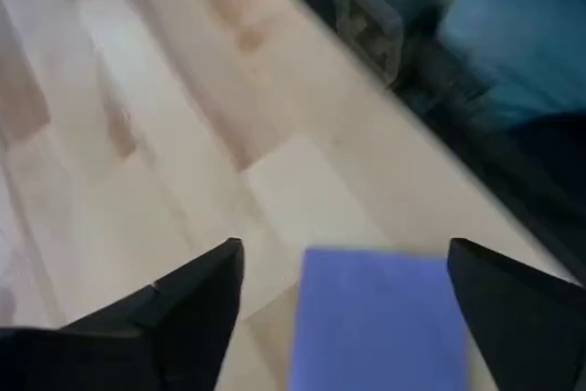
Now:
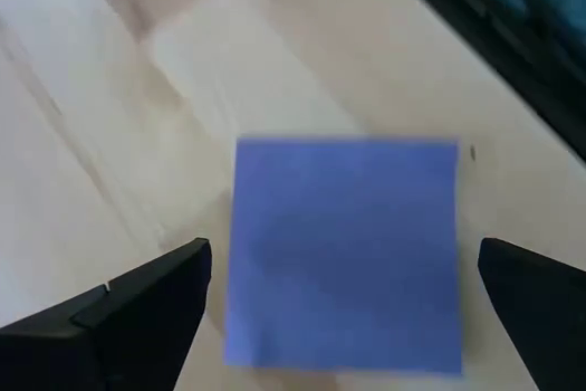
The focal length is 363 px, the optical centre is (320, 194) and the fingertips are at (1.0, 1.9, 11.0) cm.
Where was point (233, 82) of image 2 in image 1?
[302, 204]
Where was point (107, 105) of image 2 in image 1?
[215, 216]
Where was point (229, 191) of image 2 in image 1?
[297, 284]
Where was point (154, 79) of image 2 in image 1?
[247, 200]
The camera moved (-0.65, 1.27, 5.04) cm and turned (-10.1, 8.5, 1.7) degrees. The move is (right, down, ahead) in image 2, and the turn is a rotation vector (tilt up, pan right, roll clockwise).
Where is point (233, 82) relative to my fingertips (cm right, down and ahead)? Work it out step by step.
Match in image 1: (302, 204)
Lens distortion: small
Without the rotation = (302, 204) rotated by (10.1, -8.5, -1.7) degrees = (246, 140)
Parallax in y = 140 - 82 = 58 px
Pixels from centre = 140 - 194 = -54 px
Depth = (focal length * move down - pixels from centre * move ahead) / parallax = (363 * 1.27 - (-54) * 5.04) / 58 = (461.01 - (-272.16)) / 58 = 733.17 / 58 = 12.6 cm
Right of the camera = (x - centre x) * depth / focal length = (233 - 320) * 12.6 / 363 = -3.0 cm
Down from the camera = (y - centre y) * depth / focal length = (82 - 194) * 12.6 / 363 = -3.9 cm
Offset = (right, down, depth) - fingertips = (-3.0, -3.9, 12.6) - (1.0, 1.9, 11.0) = (-4.0, -5.8, 1.6) cm
Between the fingers? no
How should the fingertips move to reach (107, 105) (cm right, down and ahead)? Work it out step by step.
Match in image 1: (215, 216)
Lens distortion: small
Without the rotation = (215, 216) rotated by (10.1, -8.5, -1.7) degrees = (153, 155)
Parallax in y = 155 - 105 = 50 px
Pixels from centre = 155 - 194 = -39 px
Depth = (focal length * move down - pixels from centre * move ahead) / parallax = (363 * 1.27 - (-39) * 5.04) / 50 = (461.01 - (-196.56)) / 50 = 657.57 / 50 = 13.2 cm
Right of the camera = (x - centre x) * depth / focal length = (107 - 320) * 13.2 / 363 = -7.7 cm
Down from the camera = (y - centre y) * depth / focal length = (105 - 194) * 13.2 / 363 = -3.2 cm
Offset = (right, down, depth) - fingertips = (-7.7, -3.2, 13.2) - (1.0, 1.9, 11.0) = (-8.7, -5.1, 2.2) cm
Between the fingers? no
